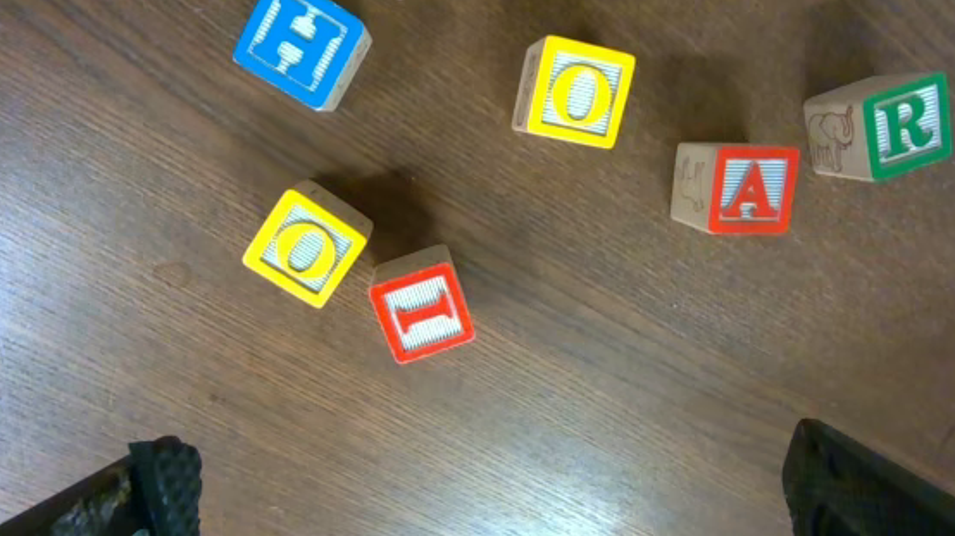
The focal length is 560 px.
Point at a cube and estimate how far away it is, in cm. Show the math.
Pixel: (878, 121)
Opposite edges: (875, 78), (882, 180)
Apparent size = sqrt((882 - 875)**2 + (180 - 78)**2) = 102 px
True size ~ 3.7 cm
Depth = focal length * true size / apparent size = 560 * 3.7 / 102 = 20.3 cm
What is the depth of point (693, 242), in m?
0.226
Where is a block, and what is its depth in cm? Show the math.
Pixel: (574, 78)
Opposite edges: (563, 139), (584, 43)
Apparent size = sqrt((584 - 563)**2 + (139 - 43)**2) = 98 px
True size ~ 3.0 cm
Depth = focal length * true size / apparent size = 560 * 3.0 / 98 = 17.1 cm
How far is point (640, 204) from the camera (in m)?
0.220
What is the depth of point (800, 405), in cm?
25.1
